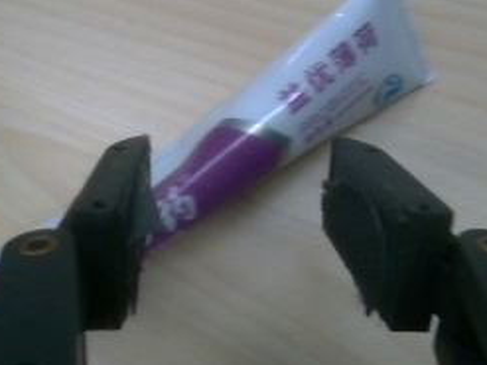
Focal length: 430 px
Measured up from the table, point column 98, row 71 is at 0 inches.
